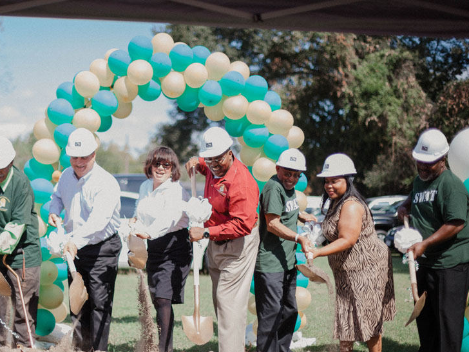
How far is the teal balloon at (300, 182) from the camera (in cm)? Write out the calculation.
Edge pixels: (303, 173), (295, 190)
Physical size ≈ 20.0 cm
Size in the image = √((303 - 295)² + (190 - 173)²) = 19 px
Focal length ≈ 530 px
Depth = focal length · physical size / size in the image = 530 · 20.0 / 19 = 557.9 cm
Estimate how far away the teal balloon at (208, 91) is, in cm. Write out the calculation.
Edge pixels: (210, 79), (210, 106)
Physical size ≈ 27.8 cm
Size in the image = 106 - 79 = 27 px
Depth = focal length · physical size / size in the image = 530 · 27.8 / 27 = 545.7 cm
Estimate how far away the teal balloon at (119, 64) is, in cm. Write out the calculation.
Edge pixels: (119, 49), (119, 76)
Physical size ≈ 28.0 cm
Size in the image = 76 - 49 = 27 px
Depth = focal length · physical size / size in the image = 530 · 28.0 / 27 = 549.6 cm
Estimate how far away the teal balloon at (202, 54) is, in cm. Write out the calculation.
Edge pixels: (192, 53), (211, 53)
Physical size ≈ 19.8 cm
Size in the image = 211 - 192 = 19 px
Depth = focal length · physical size / size in the image = 530 · 19.8 / 19 = 552.3 cm
